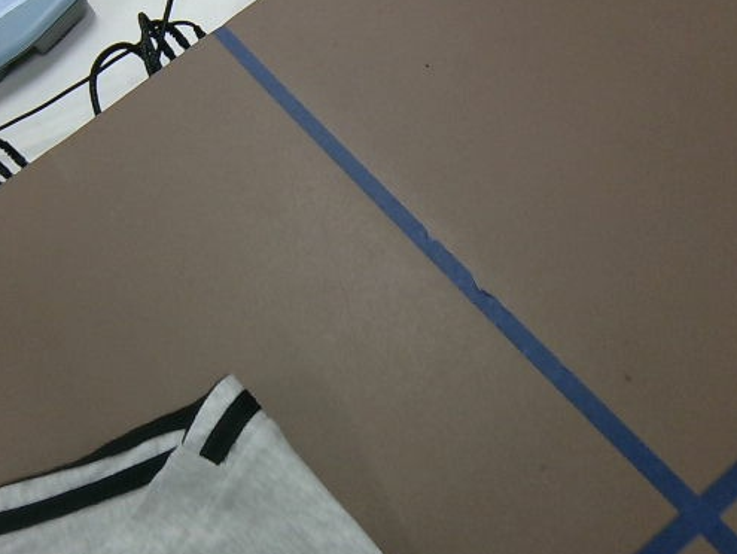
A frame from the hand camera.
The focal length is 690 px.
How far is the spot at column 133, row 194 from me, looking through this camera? 16.5 in.
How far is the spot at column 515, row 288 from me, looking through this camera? 13.3 in.
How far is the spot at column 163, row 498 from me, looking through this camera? 12.5 in.
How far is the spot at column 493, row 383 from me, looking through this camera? 12.5 in.
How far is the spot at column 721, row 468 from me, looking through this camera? 11.0 in.
